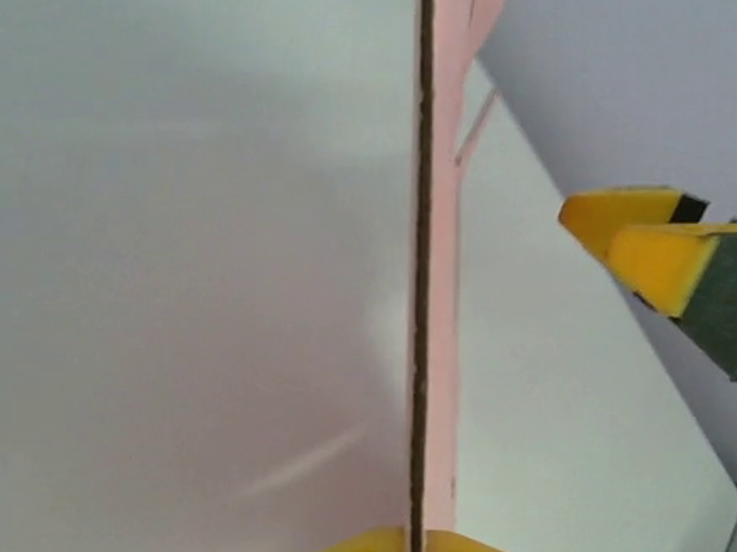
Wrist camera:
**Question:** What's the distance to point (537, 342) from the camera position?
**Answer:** 0.536 m

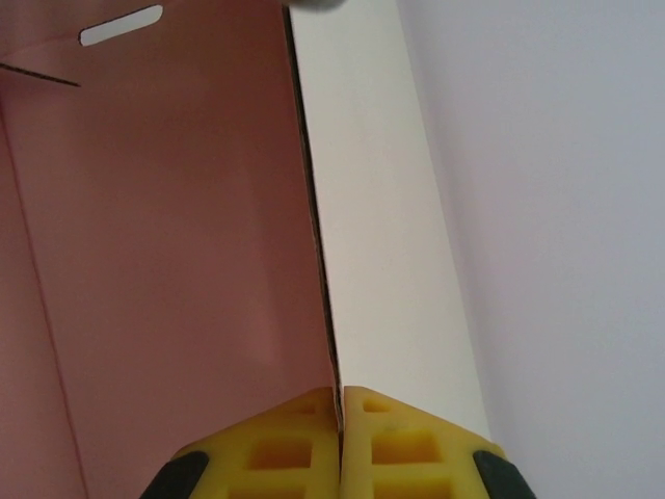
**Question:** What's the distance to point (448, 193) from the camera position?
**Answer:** 0.535 m

